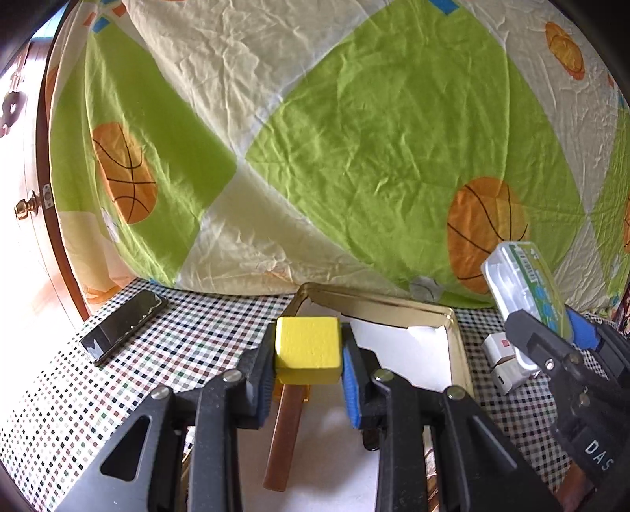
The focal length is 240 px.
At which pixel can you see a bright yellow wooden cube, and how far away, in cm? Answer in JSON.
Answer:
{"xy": [308, 351], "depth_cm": 9.5}

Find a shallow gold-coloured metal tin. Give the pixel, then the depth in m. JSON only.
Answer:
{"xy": [457, 339], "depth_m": 0.215}

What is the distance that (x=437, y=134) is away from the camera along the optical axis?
0.634 ft

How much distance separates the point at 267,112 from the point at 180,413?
25.4 centimetres

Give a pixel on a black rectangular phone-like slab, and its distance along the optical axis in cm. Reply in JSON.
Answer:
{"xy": [122, 325], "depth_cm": 26.0}

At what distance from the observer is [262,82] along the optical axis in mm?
189

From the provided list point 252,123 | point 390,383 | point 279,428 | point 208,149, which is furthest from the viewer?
point 208,149

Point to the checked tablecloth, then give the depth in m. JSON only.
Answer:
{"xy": [189, 335], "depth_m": 0.274}

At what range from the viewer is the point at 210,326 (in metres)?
0.292

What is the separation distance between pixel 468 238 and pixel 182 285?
393 millimetres

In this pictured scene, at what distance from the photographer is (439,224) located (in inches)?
9.40

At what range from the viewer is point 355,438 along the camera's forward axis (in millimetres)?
165

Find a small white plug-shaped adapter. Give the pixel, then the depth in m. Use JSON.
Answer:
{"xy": [504, 362], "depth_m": 0.200}

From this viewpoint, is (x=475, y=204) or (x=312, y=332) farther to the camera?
(x=475, y=204)

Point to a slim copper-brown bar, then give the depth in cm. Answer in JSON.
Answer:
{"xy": [284, 437], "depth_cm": 13.6}

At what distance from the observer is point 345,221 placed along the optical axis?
10.45 inches

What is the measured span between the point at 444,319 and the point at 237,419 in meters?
0.273

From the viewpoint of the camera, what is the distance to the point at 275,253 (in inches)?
12.22

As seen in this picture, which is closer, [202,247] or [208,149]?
[208,149]

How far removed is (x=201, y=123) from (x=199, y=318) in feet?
0.841

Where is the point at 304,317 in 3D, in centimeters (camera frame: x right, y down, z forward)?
(-0.2, 2.2, 10.5)

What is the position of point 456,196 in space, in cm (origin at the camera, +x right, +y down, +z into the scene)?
(16.5, -8.0, 22.1)

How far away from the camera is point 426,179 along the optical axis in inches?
8.64
